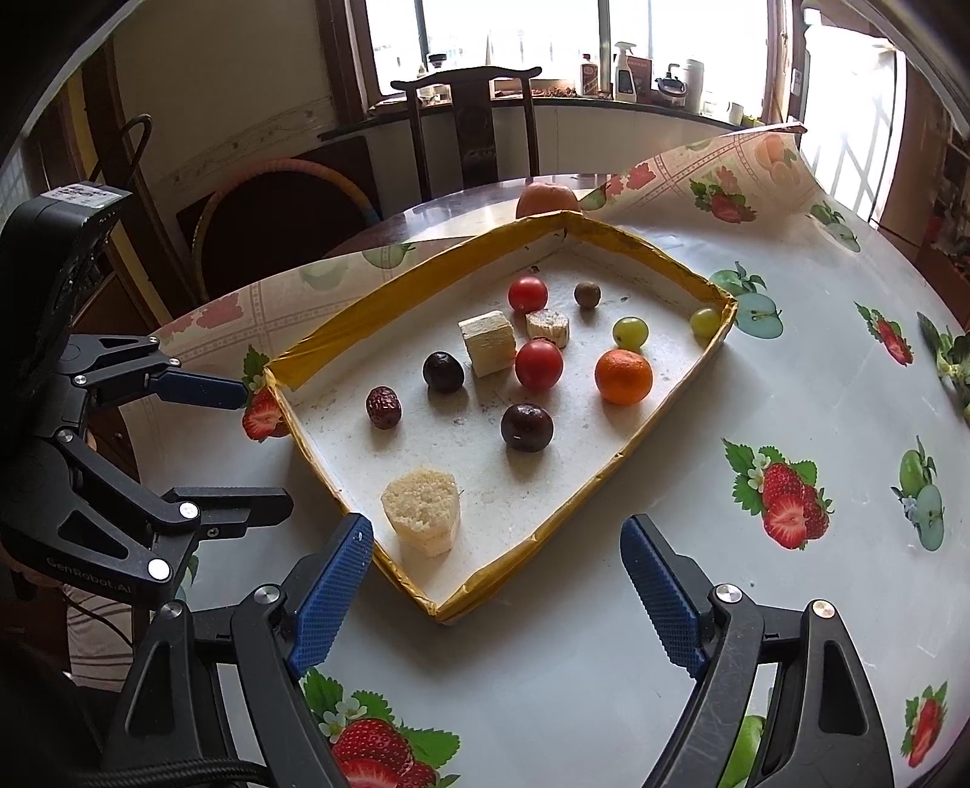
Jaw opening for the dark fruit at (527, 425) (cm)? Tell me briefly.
Approximately 3 centimetres.
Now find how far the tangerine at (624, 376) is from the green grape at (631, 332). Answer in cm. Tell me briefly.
Estimated: 5 centimetres.
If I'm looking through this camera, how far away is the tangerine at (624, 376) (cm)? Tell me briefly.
20 centimetres from the camera.
